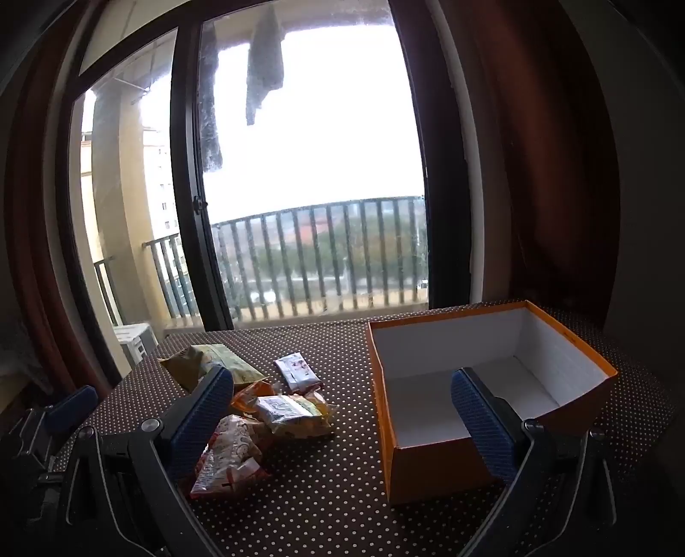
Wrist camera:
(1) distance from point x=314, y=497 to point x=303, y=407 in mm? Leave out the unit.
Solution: 130
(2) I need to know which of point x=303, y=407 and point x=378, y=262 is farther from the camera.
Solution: point x=378, y=262
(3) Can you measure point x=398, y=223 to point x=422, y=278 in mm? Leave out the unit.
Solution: 205
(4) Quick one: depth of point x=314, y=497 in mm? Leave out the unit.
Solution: 238
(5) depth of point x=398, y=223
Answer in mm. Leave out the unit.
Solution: 800
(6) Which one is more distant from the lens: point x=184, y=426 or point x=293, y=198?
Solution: point x=293, y=198
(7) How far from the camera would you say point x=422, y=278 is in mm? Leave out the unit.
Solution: 870
